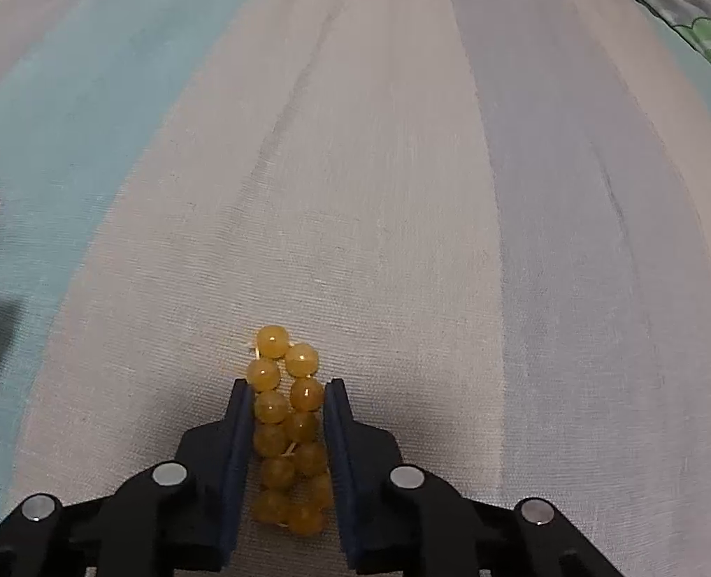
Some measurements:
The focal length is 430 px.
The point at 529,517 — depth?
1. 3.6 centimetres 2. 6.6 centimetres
2
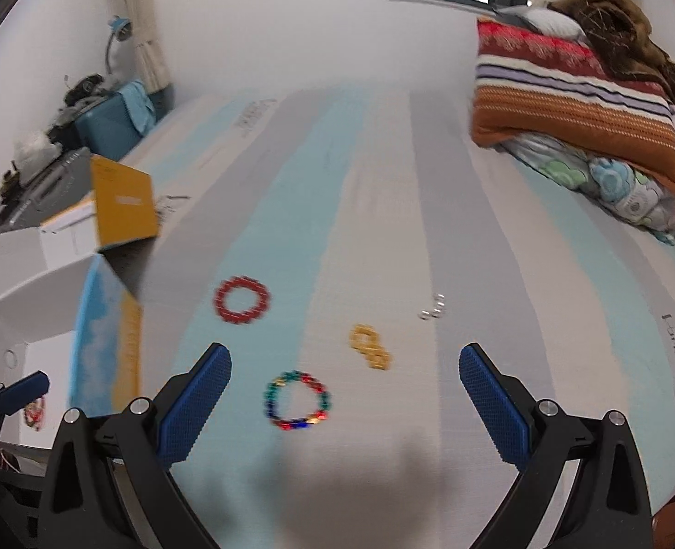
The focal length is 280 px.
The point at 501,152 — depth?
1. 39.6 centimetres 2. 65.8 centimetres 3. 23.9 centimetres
2
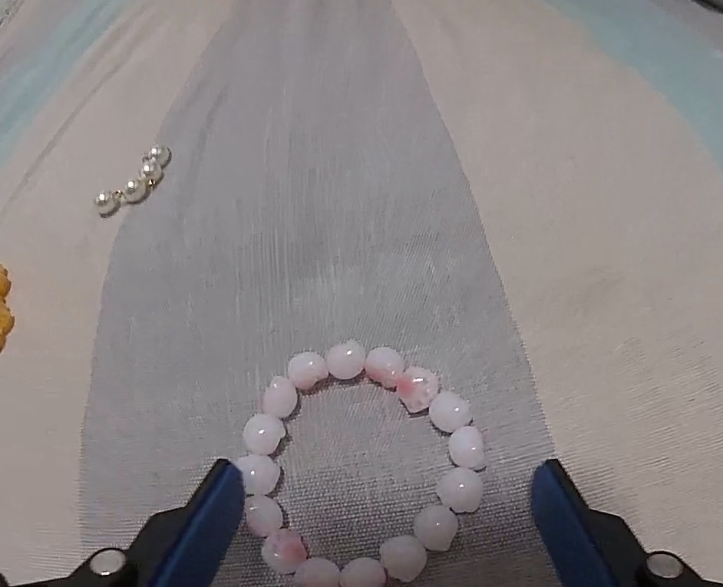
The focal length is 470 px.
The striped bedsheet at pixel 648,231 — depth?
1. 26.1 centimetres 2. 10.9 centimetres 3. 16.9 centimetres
3
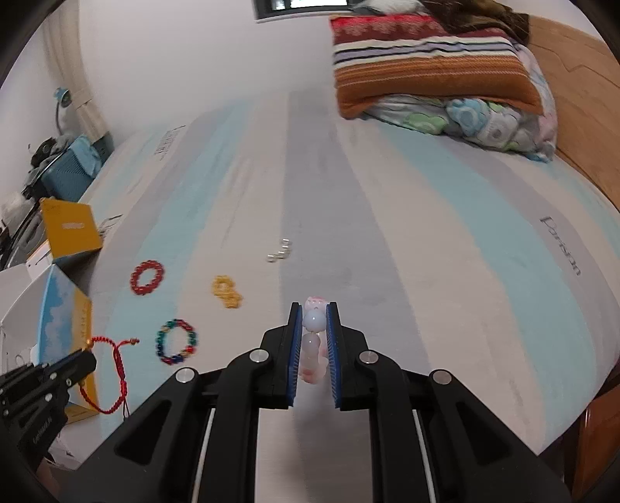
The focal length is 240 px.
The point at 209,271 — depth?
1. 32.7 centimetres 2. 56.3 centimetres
1
